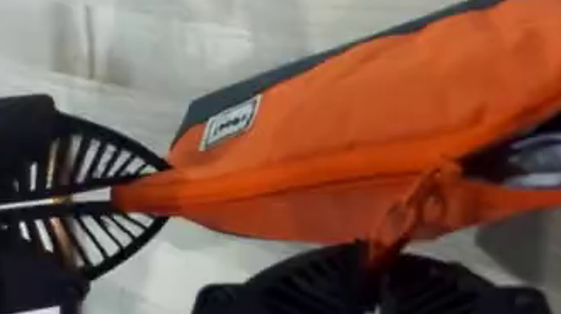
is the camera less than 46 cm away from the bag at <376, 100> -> Yes
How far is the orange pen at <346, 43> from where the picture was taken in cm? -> Not in this picture
